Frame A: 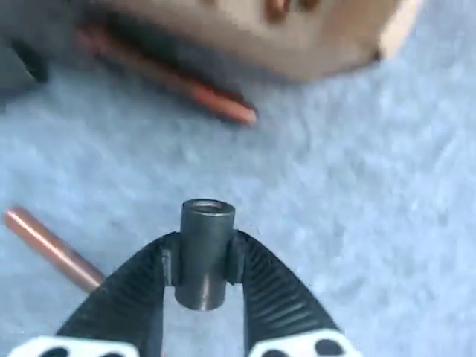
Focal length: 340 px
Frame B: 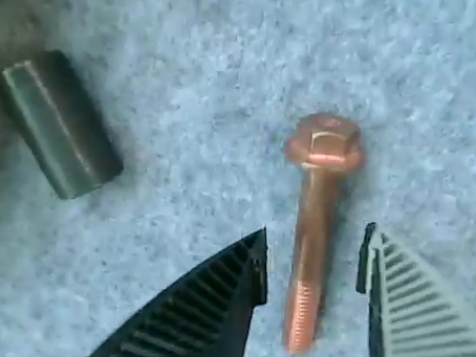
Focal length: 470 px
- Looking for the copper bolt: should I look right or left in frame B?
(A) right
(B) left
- A
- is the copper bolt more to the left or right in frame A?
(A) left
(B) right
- A
